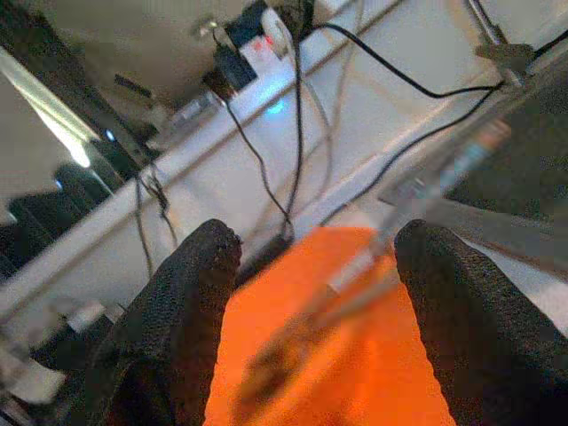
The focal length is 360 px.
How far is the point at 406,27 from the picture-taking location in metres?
0.527

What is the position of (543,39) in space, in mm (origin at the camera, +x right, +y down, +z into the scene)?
(393, -269, 546)

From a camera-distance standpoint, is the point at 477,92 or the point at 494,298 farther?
the point at 477,92

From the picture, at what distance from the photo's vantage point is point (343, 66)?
53.0 centimetres

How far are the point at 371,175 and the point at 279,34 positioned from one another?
9.93 inches

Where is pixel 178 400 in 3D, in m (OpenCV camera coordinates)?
(-0.020, 0.034, 0.066)

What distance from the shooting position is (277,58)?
22.56 inches

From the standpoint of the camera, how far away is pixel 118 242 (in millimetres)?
579

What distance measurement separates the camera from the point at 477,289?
68 millimetres

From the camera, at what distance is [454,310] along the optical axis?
0.243ft

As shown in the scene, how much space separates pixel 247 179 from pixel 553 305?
1.448ft

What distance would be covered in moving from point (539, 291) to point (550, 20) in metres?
0.569

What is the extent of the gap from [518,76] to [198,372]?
0.582 m

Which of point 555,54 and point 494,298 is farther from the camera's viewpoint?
point 555,54

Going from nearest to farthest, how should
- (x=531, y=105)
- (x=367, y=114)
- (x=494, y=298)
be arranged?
(x=494, y=298) < (x=531, y=105) < (x=367, y=114)

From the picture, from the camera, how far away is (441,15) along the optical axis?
1.723ft

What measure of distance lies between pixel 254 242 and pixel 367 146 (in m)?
0.234

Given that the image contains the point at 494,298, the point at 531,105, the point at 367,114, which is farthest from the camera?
the point at 367,114

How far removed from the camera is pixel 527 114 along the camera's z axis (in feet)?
1.539

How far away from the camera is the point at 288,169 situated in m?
0.554

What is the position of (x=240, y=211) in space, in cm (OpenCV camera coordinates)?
(-7.4, -0.5, 56.7)

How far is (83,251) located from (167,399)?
1.947 ft
